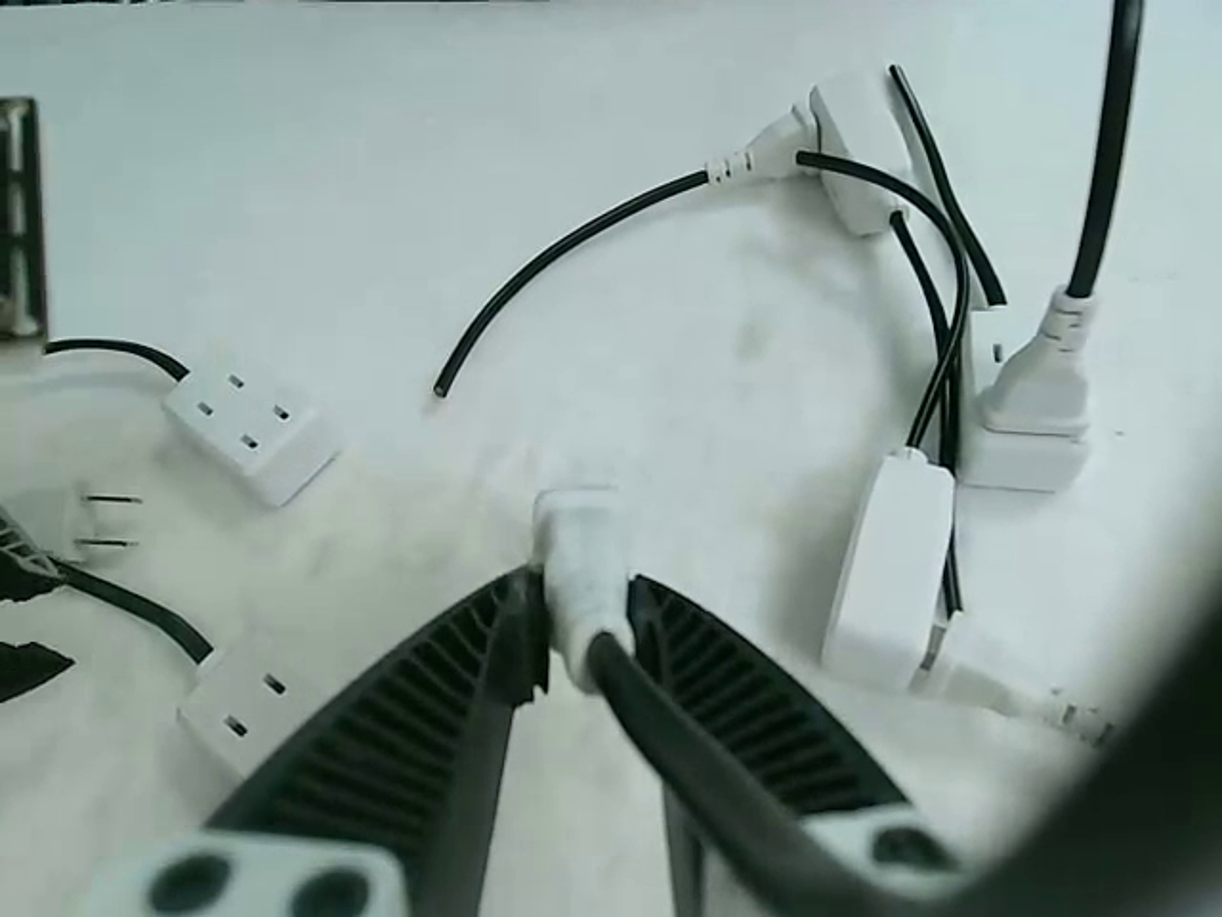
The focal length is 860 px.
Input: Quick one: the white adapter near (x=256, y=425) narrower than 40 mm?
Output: yes
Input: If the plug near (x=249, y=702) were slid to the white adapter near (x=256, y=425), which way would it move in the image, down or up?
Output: up
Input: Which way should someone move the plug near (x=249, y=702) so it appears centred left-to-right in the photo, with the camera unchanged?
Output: right
